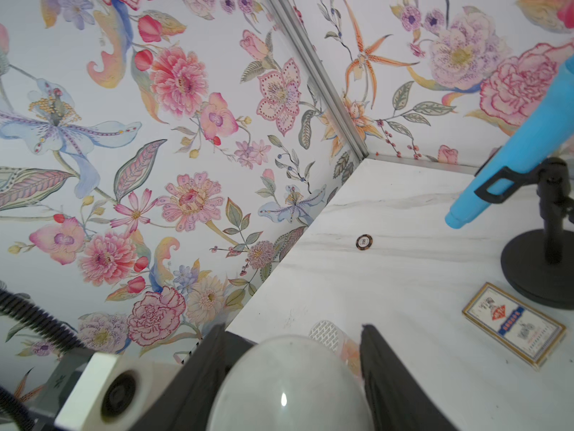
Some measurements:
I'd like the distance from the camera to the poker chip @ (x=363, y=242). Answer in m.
0.573 m.
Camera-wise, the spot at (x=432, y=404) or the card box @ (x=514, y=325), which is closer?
The spot at (x=432, y=404), I think.
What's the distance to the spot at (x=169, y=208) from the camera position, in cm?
About 60.3 cm.
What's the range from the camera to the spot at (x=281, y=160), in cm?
That's 70.5 cm.
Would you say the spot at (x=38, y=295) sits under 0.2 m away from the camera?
No.
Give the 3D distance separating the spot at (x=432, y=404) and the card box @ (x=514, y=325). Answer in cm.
Close to 37.9 cm.
